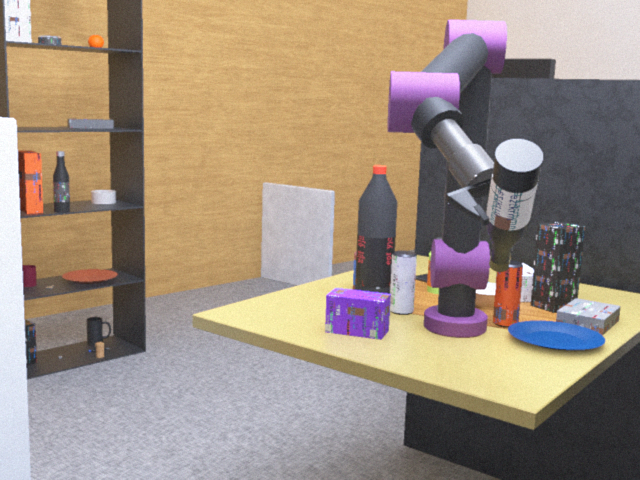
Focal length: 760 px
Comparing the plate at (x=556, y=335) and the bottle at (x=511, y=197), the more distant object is the plate.
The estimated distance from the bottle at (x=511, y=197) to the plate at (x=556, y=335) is 2.0 ft.
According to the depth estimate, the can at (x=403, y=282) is 5.3 ft from the camera.
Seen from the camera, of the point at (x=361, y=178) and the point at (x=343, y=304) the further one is the point at (x=361, y=178).
